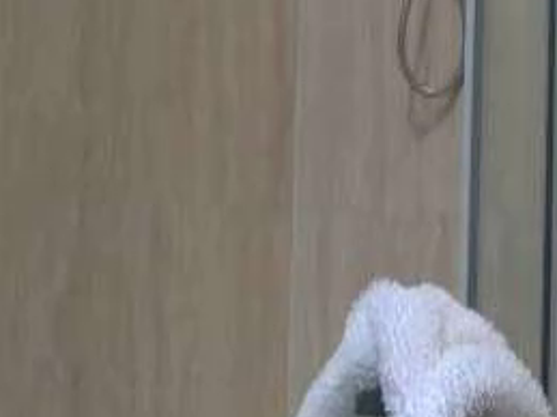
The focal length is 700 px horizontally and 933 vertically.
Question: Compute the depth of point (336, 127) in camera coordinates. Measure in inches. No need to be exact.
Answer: About 55 in.

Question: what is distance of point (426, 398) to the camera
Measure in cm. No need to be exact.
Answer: About 18 cm.

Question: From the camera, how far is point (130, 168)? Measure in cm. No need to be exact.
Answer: About 130 cm.

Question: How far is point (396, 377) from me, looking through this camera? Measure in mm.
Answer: About 189 mm.

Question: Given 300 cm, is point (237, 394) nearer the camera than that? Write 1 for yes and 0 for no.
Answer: 1

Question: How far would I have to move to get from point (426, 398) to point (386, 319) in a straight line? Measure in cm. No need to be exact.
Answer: About 3 cm.

